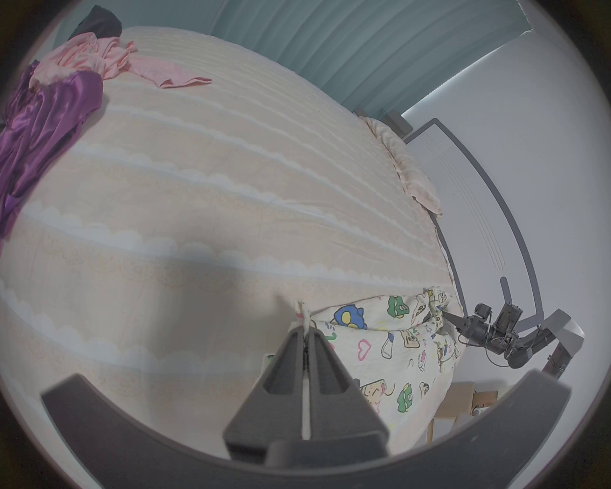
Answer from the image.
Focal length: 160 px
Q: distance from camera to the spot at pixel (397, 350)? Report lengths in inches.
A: 6.7 inches
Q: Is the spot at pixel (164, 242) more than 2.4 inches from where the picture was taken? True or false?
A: true
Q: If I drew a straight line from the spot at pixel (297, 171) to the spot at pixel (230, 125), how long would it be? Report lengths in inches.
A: 4.6 inches
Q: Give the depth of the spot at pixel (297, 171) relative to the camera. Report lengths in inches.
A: 8.8 inches
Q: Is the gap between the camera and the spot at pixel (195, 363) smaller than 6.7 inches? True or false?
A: true
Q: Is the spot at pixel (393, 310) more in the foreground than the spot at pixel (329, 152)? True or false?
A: true
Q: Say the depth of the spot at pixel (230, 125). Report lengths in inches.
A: 7.3 inches
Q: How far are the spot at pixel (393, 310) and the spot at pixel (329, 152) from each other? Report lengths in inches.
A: 12.6 inches
